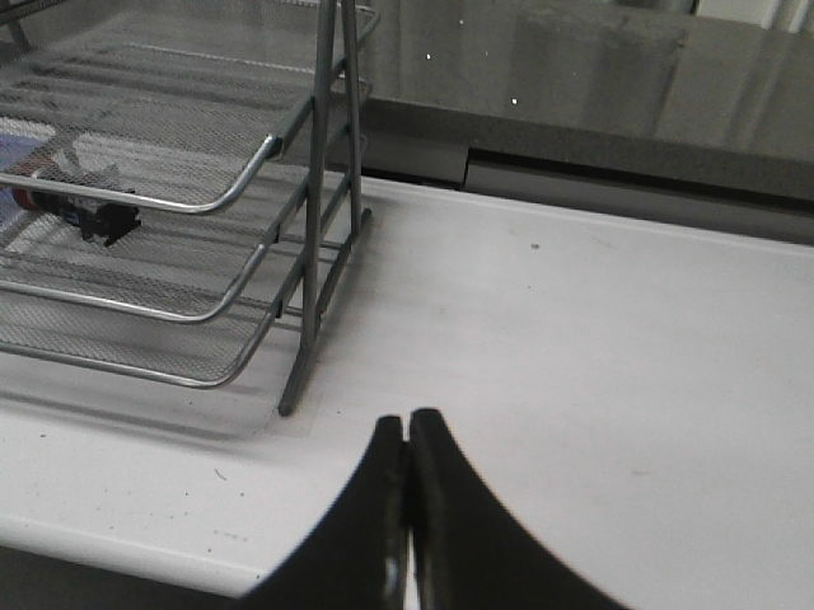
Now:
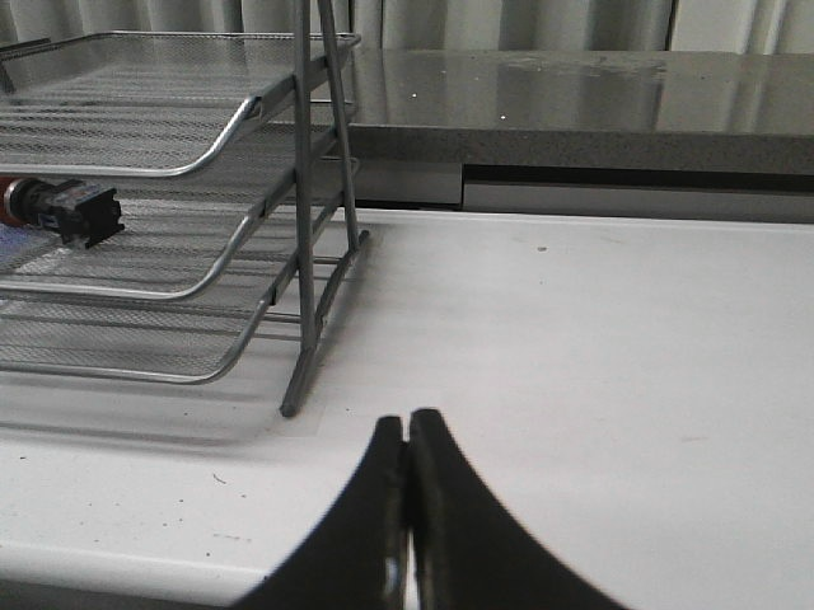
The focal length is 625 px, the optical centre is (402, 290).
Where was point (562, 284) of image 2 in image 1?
[549, 289]
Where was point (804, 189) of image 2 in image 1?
[793, 210]
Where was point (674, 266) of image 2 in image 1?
[656, 279]
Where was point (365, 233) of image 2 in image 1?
[367, 211]
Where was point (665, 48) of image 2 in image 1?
[691, 11]
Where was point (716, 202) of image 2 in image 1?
[708, 212]
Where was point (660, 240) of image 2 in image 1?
[648, 247]
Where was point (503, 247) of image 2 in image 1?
[498, 239]
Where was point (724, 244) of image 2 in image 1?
[707, 258]
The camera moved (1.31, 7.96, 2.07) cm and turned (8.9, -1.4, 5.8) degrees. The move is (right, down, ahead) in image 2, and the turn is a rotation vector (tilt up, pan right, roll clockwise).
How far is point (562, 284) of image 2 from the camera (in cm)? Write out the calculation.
Same point in image 1: (549, 289)
Lens distortion: small
Without the rotation = (549, 289) rotated by (-8.9, 1.4, -5.8) degrees = (571, 371)
Parallax in y = 371 - 284 = 87 px
Pixels from centre = 371 - 290 = 81 px
Depth = (focal length * move down - pixels from centre * move ahead) / parallax = (625 * 7.96 - 81 * 2.07) / 87 = (4975 - 167.67) / 87 = 4807.33 / 87 = 55.3 cm
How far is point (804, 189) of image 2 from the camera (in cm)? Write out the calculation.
Same point in image 1: (793, 210)
Lens distortion: small
Without the rotation = (793, 210) rotated by (-8.9, 1.4, -5.8) degrees = (804, 267)
Parallax in y = 267 - 189 = 78 px
Pixels from centre = 267 - 290 = -23 px
Depth = (focal length * move down - pixels from centre * move ahead) / parallax = (625 * 7.96 - (-23) * 2.07) / 78 = (4975 - (-47.61)) / 78 = 5022.61 / 78 = 64.4 cm
